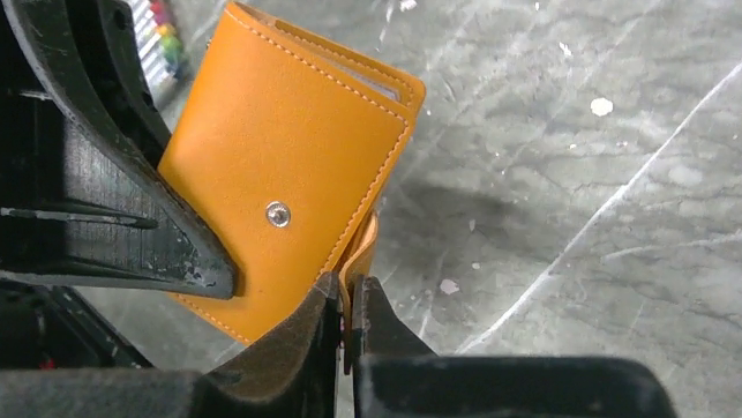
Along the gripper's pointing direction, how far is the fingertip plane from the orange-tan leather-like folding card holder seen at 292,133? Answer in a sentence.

In the pointing direction, the distance still to close between the jaws and the orange-tan leather-like folding card holder seen at 292,133 is 0.045 m.

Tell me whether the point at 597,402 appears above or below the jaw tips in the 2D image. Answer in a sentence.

The point at 597,402 appears below the jaw tips in the 2D image.

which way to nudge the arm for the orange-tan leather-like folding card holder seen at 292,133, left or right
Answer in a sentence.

With the gripper as reference, the orange-tan leather-like folding card holder seen at 292,133 sits to the left.

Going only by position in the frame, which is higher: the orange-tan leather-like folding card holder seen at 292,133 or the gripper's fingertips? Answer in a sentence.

In the frame, the orange-tan leather-like folding card holder seen at 292,133 appears higher than the gripper's fingertips.

